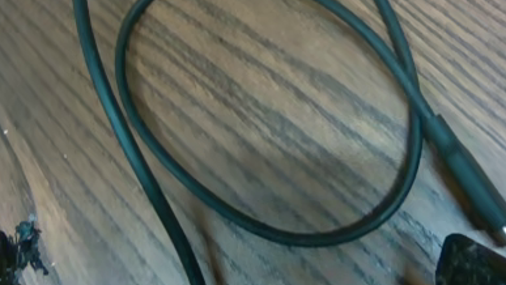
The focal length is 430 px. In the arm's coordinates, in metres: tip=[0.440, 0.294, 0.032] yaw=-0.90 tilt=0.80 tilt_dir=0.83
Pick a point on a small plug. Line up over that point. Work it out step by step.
Small plug: pixel (493, 211)
Going straight down, the gripper lands at: (253, 255)
Offset right in the picture: about 0.069 m
Offset up in the picture: about 0.011 m
Picture right, in the arm's axes = (cos(yaw), sin(yaw)) = (cos(-0.90), sin(-0.90)) = (0.622, -0.783)
Picture up, in the arm's axes = (-sin(yaw), cos(yaw)) = (0.783, 0.622)
Move = offset right * picture right + offset up * picture up = 0.069 * (0.622, -0.783) + 0.011 * (0.783, 0.622) = (0.052, -0.047) m
New position = tip + move = (0.440, 0.294) + (0.052, -0.047) = (0.492, 0.247) m
Length of the move = sqrt(0.052^2 + (-0.047)^2) = 0.070 m
Lined up before moving (within 0.02 m)? 0.070 >= 0.02, so no
